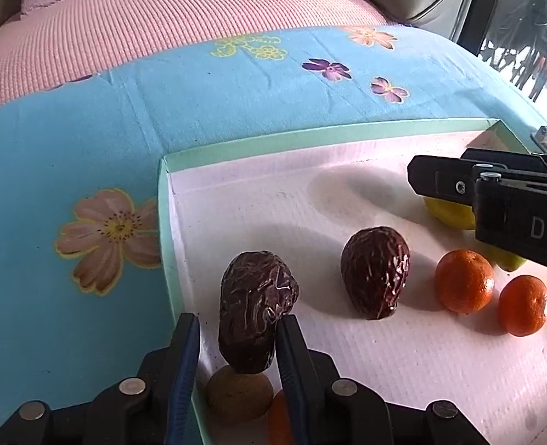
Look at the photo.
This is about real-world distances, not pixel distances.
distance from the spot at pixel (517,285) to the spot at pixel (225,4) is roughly 471 mm
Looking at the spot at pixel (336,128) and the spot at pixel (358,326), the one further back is the spot at pixel (336,128).
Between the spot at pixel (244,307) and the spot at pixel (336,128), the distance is 135 mm.
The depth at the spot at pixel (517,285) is 157 mm.
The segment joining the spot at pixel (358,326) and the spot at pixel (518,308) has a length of 98 mm.
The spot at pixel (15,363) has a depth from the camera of 127 mm.
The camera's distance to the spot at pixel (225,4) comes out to 404 mm.
